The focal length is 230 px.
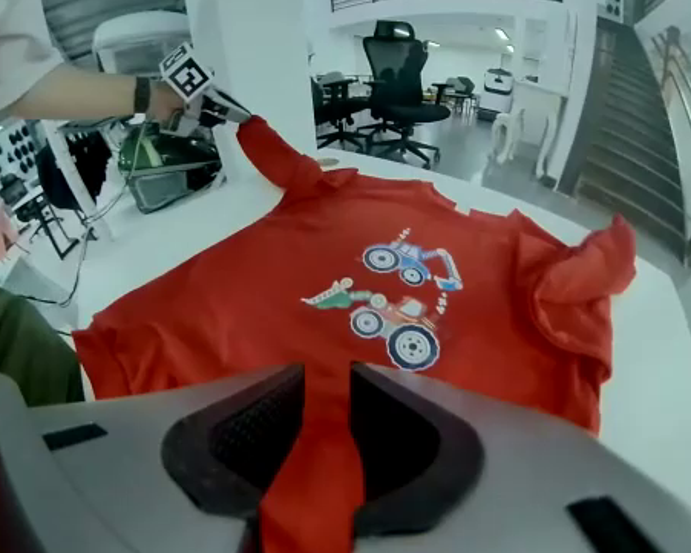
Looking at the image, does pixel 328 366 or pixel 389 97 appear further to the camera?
pixel 389 97

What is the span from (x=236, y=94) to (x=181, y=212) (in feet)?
1.073

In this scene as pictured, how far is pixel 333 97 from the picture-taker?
171.6 centimetres

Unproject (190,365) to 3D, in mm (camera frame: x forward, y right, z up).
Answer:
(148, -113, -69)

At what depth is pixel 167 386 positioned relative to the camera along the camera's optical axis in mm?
136

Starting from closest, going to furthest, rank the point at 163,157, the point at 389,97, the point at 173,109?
1. the point at 173,109
2. the point at 163,157
3. the point at 389,97

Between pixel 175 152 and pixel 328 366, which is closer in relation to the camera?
pixel 328 366

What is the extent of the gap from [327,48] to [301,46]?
6.039 metres

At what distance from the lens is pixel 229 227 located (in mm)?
304

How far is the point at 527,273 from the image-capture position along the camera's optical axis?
0.684 ft

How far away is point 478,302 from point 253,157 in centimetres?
43.6

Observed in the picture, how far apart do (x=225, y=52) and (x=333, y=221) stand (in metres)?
0.496

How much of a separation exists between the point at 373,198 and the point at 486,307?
219 millimetres

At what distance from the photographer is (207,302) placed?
0.195 m

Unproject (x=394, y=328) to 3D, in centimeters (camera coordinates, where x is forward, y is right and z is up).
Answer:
(18.8, 4.0, -4.3)

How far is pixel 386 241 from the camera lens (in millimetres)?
266

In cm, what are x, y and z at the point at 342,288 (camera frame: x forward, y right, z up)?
(21.8, -0.3, -1.2)

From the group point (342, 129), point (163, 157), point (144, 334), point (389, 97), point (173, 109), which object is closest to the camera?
point (144, 334)

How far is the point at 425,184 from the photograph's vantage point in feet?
1.115

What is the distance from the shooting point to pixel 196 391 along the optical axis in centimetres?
6.7

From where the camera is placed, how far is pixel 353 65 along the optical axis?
438.9 centimetres

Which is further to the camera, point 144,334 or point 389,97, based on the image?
point 389,97

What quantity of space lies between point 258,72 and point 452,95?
16.126 ft
